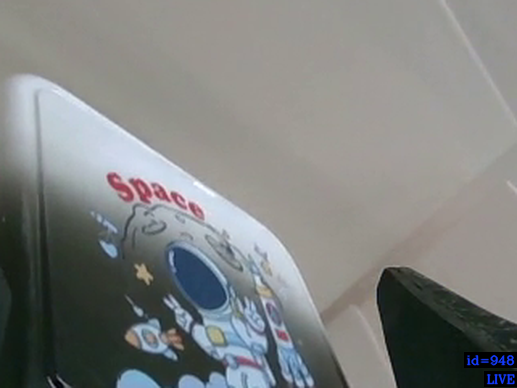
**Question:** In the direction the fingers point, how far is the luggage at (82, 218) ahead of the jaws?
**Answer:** ~0.184 metres

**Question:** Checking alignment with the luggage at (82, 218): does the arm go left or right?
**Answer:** Left

